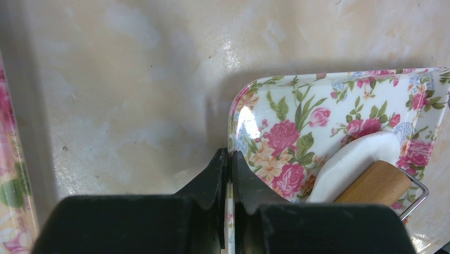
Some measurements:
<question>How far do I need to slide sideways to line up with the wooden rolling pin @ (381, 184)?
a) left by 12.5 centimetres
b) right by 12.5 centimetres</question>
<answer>b</answer>
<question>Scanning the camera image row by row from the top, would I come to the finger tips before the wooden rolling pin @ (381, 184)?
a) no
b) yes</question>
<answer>b</answer>
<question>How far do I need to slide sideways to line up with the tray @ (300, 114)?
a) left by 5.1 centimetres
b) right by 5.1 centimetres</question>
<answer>b</answer>
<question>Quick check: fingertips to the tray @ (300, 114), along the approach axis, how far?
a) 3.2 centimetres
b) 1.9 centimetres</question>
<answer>a</answer>
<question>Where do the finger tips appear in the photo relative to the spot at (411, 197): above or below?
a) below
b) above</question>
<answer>b</answer>
